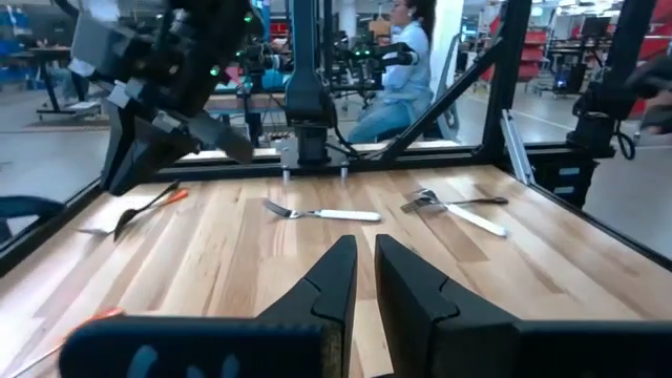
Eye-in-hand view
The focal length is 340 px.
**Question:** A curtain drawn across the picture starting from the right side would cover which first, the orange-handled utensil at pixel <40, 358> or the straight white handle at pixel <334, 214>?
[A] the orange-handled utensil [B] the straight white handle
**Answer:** [B]

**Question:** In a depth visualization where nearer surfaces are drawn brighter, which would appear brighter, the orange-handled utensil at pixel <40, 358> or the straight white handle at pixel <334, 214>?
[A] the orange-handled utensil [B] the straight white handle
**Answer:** [A]

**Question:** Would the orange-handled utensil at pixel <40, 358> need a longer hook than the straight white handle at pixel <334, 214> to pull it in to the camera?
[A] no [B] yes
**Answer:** [A]

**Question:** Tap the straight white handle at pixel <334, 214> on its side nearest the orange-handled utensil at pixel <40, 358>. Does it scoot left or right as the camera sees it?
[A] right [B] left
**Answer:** [A]

